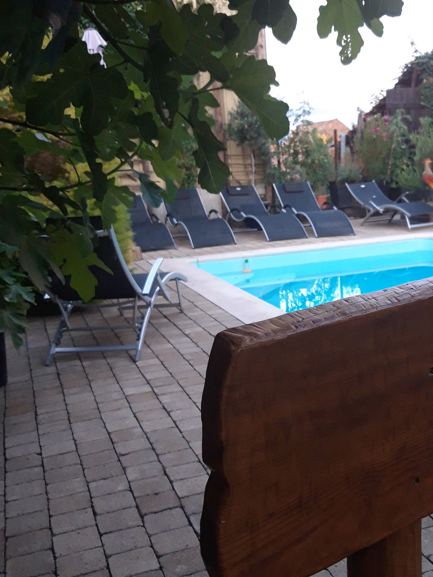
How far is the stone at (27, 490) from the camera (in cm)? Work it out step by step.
Edges: (5, 491), (44, 489)
Physical span ≈ 14.9 cm
Span in the image = √((44 - 5)² + (491 - 489)²) = 39 px
Focal length ≈ 680 px
Distance = focal length · physical span / span in the image = 680 · 14.9 / 39 = 259.8 cm
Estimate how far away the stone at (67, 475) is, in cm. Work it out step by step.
Edges: (44, 473), (83, 474)
Physical span ≈ 15.0 cm
Span in the image = √((83 - 44)² + (474 - 473)²) = 39 px
Distance = focal length · physical span / span in the image = 680 · 15.0 / 39 = 261.5 cm
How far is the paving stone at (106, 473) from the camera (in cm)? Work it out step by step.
Edges: (85, 476), (122, 468)
Physical span ≈ 15.4 cm
Span in the image = √((122 - 85)² + (476 - 468)²) = 38 px
Distance = focal length · physical span / span in the image = 680 · 15.4 / 38 = 275.6 cm
